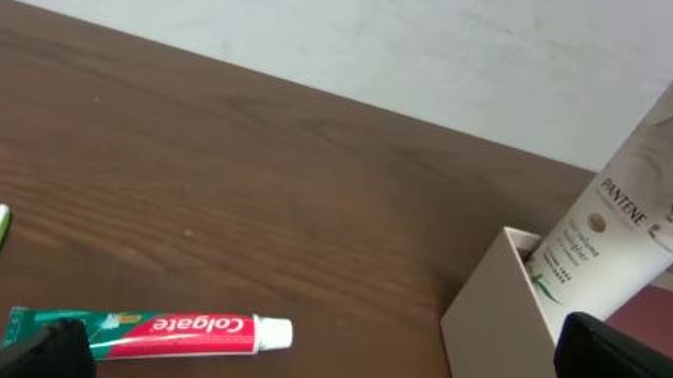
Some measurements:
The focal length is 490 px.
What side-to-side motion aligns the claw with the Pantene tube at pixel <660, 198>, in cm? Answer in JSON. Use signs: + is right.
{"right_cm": 16.5}
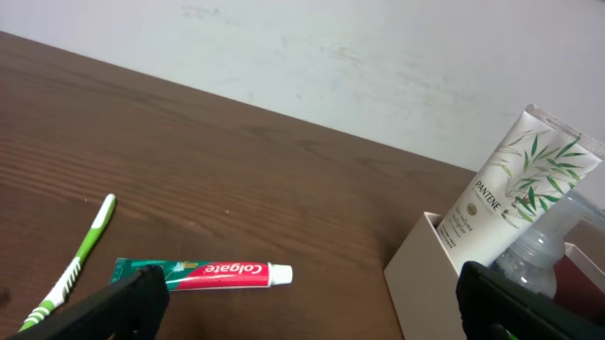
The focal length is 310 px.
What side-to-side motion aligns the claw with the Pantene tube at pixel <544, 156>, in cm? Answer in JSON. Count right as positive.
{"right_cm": 16.5}
